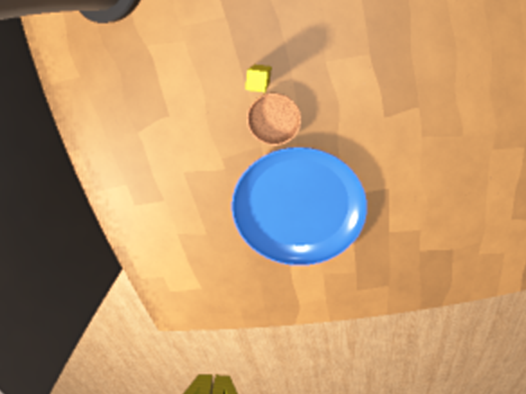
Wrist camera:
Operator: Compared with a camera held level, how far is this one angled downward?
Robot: around 62 degrees
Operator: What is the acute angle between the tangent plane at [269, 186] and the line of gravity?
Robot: around 90 degrees
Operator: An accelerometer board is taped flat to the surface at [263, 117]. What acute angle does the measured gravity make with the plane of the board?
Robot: around 88 degrees
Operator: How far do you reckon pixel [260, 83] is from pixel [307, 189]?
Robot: around 16 cm
